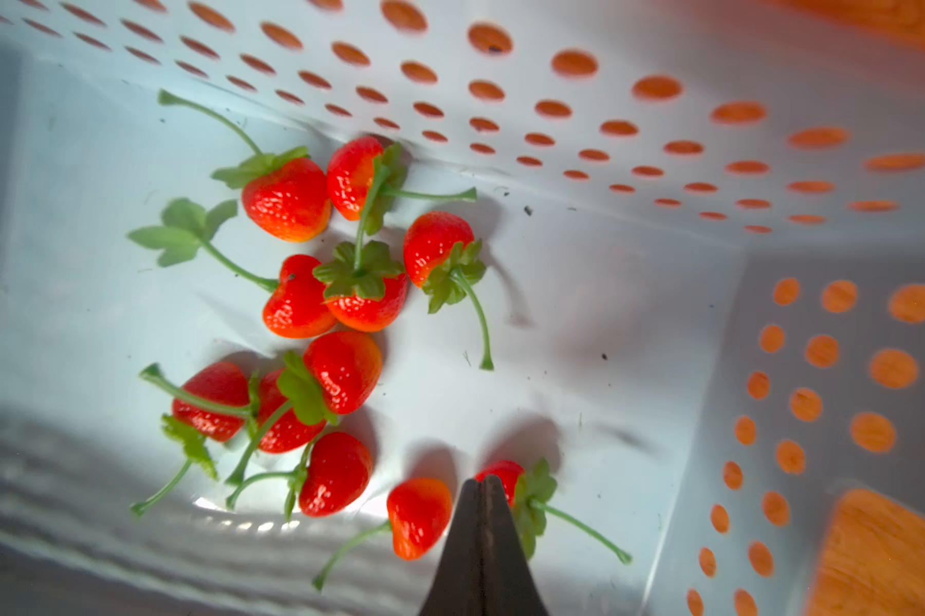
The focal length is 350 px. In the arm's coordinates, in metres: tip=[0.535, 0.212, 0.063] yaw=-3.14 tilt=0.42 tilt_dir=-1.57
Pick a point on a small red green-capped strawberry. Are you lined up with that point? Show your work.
Small red green-capped strawberry: at (443, 266)
Spot straight below the gripper: (486, 438)
Gap right in the image ≈ -0.015 m
Gap up in the image ≈ 0.060 m
Image right, in the arm's axes = (cos(yaw), sin(yaw)) = (cos(-3.14), sin(-3.14)) = (-1.000, -0.002)
Image up, in the arm's axes = (-sin(yaw), cos(yaw)) = (0.002, -1.000)
Move = gap right × image right + gap up × image up = -0.015 × (-1.000, -0.002) + 0.060 × (0.002, -1.000) = (0.015, -0.060) m
New position = tip + move = (0.535, 0.212) + (0.015, -0.060) = (0.550, 0.152) m
Length of the move = √(0.015² + (-0.060)²) = 0.062 m
Lined up (within 0.02 m)? 0.062 ≥ 0.02, so no
